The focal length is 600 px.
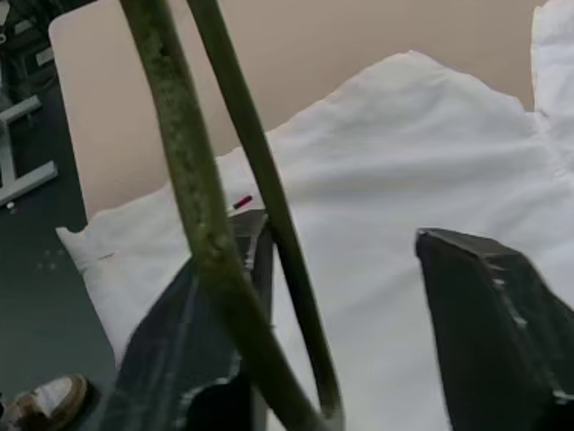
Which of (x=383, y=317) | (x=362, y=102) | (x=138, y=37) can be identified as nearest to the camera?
(x=138, y=37)

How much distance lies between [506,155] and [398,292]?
9.8 centimetres

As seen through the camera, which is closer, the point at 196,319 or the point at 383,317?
the point at 196,319

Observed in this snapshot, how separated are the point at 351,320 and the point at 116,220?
16.9 cm

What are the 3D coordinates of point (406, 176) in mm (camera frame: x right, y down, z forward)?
(63, -21, 319)

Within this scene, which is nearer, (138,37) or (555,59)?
(138,37)

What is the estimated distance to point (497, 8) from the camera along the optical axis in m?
0.401

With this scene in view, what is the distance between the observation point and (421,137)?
33.5 centimetres

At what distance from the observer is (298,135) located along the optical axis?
0.366 meters

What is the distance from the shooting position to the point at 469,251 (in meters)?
0.081

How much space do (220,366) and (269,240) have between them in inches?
1.46

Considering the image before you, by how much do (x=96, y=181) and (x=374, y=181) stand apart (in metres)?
0.195

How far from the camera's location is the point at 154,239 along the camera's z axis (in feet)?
1.137

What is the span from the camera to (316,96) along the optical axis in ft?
1.292

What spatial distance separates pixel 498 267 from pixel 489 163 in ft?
0.814

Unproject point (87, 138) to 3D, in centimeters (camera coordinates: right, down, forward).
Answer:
(-14.7, -5.7, 44.5)

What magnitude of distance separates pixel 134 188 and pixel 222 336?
33.9 cm

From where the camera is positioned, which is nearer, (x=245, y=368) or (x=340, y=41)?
(x=245, y=368)

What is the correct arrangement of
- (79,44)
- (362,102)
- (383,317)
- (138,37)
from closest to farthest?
(138,37) < (383,317) < (362,102) < (79,44)

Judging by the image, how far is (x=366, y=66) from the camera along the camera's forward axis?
15.73 inches

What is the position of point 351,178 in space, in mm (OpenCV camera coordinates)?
(35, -21, 328)

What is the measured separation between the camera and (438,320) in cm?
9.1

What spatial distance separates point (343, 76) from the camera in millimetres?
399
